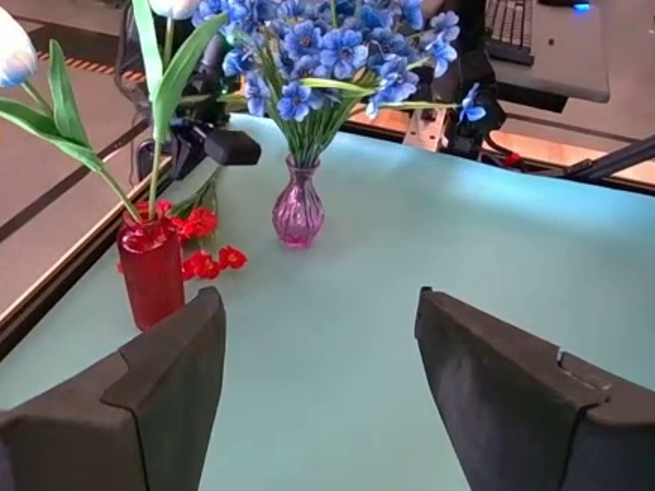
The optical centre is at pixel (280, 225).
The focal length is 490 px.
vector from the fingertips to the blue flower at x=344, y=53, camera axes (x right, y down, z forward), in centimetres? -> (4.0, -15.3, 26.8)
